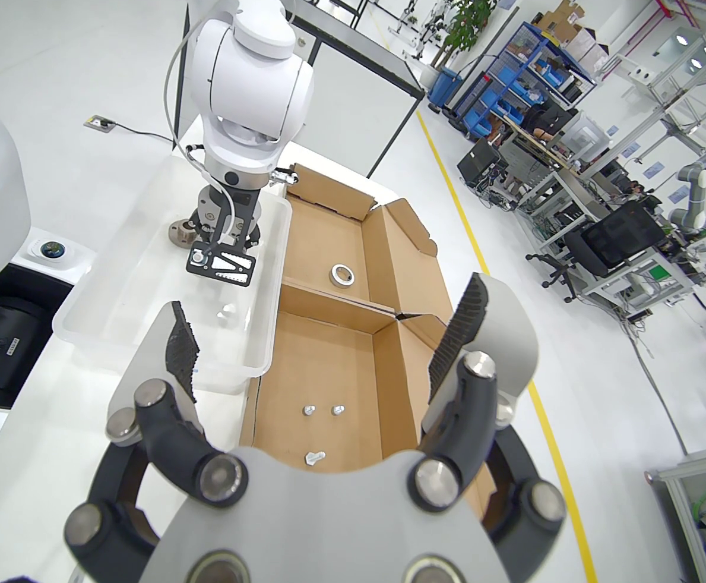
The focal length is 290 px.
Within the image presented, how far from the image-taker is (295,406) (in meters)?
0.384

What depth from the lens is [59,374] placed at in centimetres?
27.3

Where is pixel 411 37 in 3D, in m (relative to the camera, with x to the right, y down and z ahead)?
(1.112, -4.843, 5.210)

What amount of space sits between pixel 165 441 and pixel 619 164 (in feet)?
19.059

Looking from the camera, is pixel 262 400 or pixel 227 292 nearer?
pixel 262 400

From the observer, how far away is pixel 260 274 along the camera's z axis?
1.530 ft

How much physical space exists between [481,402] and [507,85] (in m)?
6.361

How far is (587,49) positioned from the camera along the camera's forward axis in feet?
14.014

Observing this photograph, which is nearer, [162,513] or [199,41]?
[199,41]

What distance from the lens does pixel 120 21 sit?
6.353 feet

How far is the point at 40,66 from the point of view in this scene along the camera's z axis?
51.44 inches

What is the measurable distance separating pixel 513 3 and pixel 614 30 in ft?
5.594

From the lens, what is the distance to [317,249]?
1.892 feet

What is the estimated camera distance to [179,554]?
0.047 m

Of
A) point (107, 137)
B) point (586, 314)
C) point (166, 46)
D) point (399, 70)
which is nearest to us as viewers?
point (399, 70)

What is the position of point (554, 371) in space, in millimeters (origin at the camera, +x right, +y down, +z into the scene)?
(1537, 614, 2242)

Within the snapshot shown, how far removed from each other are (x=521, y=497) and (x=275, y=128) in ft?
0.986

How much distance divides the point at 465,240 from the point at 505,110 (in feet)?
12.838

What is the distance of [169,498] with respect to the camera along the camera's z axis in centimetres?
27.1

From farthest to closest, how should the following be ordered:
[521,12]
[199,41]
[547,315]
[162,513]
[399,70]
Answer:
[521,12]
[547,315]
[399,70]
[162,513]
[199,41]

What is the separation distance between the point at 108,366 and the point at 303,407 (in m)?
0.236

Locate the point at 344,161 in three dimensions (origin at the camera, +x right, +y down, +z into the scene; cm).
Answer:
(-4.5, -50.7, 110.3)
